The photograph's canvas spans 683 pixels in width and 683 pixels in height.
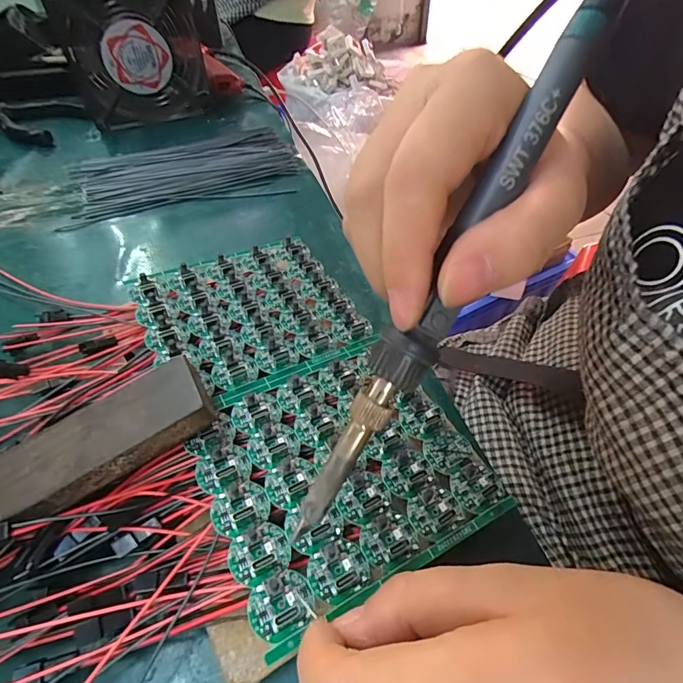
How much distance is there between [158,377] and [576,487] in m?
0.251

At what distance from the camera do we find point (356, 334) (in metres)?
0.236

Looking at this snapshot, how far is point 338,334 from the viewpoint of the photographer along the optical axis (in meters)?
0.234

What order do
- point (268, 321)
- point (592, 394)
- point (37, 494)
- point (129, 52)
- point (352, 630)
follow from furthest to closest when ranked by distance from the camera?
1. point (129, 52)
2. point (268, 321)
3. point (592, 394)
4. point (37, 494)
5. point (352, 630)

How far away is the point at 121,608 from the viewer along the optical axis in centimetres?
15.7

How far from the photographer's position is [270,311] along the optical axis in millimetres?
240

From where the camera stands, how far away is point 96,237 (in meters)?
0.330

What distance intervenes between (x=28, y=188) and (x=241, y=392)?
31.9 cm

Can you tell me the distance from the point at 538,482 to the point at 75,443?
10.30 inches

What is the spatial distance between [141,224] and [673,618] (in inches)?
14.40

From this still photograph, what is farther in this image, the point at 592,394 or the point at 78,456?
the point at 592,394

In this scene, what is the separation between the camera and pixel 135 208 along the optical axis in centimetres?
35.4

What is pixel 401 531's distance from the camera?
0.168m

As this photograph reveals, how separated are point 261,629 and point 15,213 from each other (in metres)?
0.367

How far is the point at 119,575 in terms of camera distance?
0.563ft

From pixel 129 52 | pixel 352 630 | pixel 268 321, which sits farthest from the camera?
pixel 129 52

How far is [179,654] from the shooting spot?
0.538 feet

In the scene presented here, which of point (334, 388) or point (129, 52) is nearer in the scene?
point (334, 388)

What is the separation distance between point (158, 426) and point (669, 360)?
19.0cm

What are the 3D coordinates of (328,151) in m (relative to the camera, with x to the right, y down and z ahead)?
(-0.022, -0.321, 0.739)

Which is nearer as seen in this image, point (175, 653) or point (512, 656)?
point (512, 656)

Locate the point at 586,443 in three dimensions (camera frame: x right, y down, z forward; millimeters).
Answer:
(156, 65, 278)

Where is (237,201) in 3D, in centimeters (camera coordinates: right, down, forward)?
(-8.7, -11.6, 36.3)
